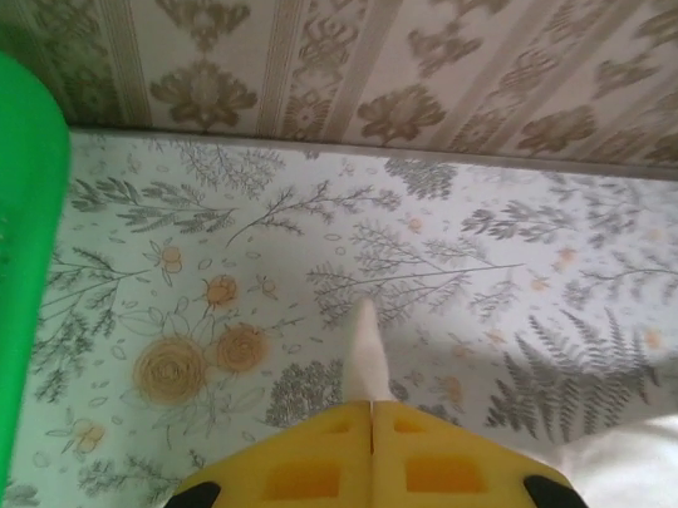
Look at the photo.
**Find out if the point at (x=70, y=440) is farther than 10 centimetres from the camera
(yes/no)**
yes

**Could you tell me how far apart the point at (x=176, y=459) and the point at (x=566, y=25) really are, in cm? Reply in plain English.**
The segment joining the point at (x=176, y=459) and the point at (x=566, y=25) has a length of 34.2 centimetres.

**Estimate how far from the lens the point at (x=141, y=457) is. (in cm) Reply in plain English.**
Along the camera's viewing axis, the point at (x=141, y=457) is 27.4 centimetres out.

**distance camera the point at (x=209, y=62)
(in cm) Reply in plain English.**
The range from the camera to the point at (x=209, y=62) is 29.9 centimetres.

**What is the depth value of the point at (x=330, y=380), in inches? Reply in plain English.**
The point at (x=330, y=380) has a depth from the camera of 12.2 inches.

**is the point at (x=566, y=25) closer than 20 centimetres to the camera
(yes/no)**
no

